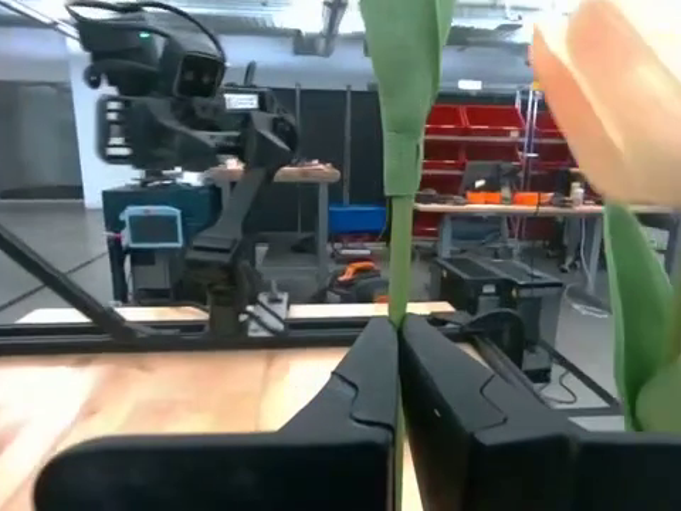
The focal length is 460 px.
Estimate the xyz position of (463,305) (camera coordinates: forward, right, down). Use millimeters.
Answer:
(2288, 618, 254)

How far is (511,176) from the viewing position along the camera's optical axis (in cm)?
345.8

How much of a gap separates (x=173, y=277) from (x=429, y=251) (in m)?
2.158

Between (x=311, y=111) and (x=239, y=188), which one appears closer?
(x=239, y=188)

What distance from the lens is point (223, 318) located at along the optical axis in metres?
0.669

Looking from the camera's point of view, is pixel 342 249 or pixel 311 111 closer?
pixel 342 249

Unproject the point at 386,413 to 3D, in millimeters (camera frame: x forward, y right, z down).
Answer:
(63, 6, 22)

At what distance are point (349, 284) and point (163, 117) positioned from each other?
1.545m

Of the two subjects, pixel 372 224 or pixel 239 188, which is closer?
pixel 239 188

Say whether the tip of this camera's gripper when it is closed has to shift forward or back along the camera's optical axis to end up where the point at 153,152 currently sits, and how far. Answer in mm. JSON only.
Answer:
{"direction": "forward", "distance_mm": 303}

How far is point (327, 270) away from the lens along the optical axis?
2.886m

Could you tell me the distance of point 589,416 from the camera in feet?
6.309

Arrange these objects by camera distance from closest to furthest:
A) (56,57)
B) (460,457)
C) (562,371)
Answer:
(460,457)
(562,371)
(56,57)

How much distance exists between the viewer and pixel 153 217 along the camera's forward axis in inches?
99.78

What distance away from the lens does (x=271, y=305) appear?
30.41 inches

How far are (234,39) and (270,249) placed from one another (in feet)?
7.992

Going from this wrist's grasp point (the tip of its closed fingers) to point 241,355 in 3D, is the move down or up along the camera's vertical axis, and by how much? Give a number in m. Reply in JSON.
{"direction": "down", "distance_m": 0.122}

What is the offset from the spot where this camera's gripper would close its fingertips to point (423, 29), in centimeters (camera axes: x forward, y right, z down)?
(-1.3, 0.4, -6.7)

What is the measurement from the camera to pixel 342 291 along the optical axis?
1.949m

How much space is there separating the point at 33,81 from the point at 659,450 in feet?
17.180

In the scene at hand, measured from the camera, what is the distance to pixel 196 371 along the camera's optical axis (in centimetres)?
60.8

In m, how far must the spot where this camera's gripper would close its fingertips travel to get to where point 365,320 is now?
0.632

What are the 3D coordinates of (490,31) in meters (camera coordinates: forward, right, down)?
(4.416, 1.461, -2.181)

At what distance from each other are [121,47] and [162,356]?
0.396 m

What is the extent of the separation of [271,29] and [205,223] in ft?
9.268

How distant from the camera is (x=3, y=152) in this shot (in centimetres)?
419.3

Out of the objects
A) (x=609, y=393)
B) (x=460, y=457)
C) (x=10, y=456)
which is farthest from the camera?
(x=609, y=393)
